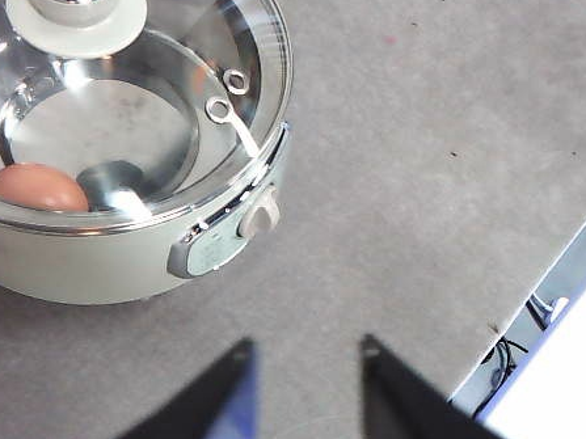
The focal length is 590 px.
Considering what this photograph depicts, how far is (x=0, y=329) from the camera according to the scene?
1.337ft

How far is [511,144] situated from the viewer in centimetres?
55.4

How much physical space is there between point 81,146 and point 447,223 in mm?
298

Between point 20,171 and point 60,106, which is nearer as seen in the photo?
point 20,171

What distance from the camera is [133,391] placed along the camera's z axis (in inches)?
15.99

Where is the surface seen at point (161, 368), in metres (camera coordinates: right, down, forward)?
(-0.091, 0.104, 0.416)

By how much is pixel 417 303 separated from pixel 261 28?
239mm

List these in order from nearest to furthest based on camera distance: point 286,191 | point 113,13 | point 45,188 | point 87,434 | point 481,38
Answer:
point 113,13 → point 45,188 → point 87,434 → point 286,191 → point 481,38

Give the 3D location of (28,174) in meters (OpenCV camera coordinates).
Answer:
(-0.154, -0.026, 0.353)

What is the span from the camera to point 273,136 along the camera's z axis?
0.36m

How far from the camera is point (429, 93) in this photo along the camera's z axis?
561mm

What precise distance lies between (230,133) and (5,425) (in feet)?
0.77

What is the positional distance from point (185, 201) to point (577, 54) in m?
0.49

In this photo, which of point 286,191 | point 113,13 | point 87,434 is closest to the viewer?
point 113,13

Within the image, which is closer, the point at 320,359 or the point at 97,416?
the point at 97,416

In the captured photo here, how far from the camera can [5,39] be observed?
1.331ft

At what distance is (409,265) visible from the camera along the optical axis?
0.48 meters

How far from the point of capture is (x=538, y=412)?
18.88 inches

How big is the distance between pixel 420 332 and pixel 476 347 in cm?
4.6

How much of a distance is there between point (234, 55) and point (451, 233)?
23.4 centimetres

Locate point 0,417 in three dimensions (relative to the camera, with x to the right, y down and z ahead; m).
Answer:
(-0.187, 0.127, 0.385)

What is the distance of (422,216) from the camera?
1.655ft

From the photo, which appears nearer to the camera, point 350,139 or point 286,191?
point 286,191
